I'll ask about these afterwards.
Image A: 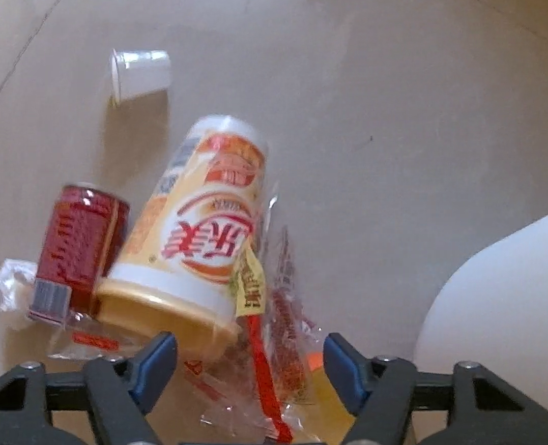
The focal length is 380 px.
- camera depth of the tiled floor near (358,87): 278 millimeters
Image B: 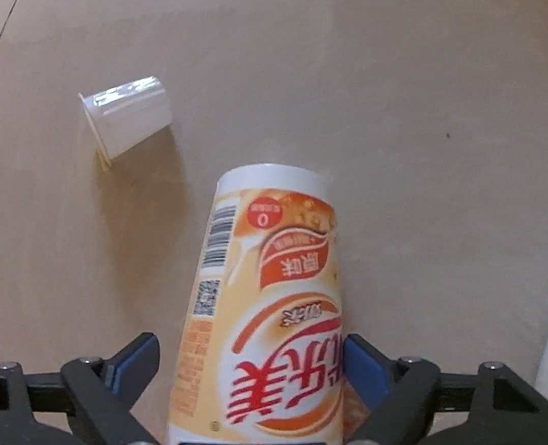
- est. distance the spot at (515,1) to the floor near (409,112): 200 millimeters
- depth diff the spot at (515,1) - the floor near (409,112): 33 millimeters
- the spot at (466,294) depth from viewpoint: 192 millimeters
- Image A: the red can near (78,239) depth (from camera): 191 millimeters
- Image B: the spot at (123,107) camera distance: 180 millimeters
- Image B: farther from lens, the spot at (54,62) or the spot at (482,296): the spot at (54,62)
